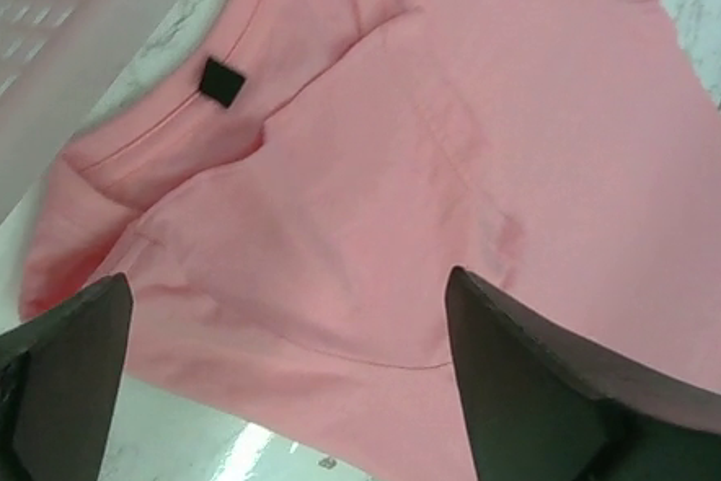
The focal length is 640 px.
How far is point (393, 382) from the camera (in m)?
0.327
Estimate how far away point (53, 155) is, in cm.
13.5
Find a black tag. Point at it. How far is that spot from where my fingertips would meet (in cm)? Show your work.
Where the fingertips would meet: pixel (285, 288), depth ≈ 14.9 cm
Black tag: pixel (221, 82), depth ≈ 26.1 cm
Forward = object depth - fingertip depth = 26.1 - 14.9 = 11.2 cm
Right of the fingertips ≈ -2.8 cm
Down from the fingertips ≈ -7.0 cm
Total distance = √(forward² + right² + down²) = √(11.2² + (-2.8)² + (-7.0)²) = 13.5 cm
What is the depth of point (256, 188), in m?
0.277
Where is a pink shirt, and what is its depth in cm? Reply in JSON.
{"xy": [473, 95], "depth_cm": 34.2}
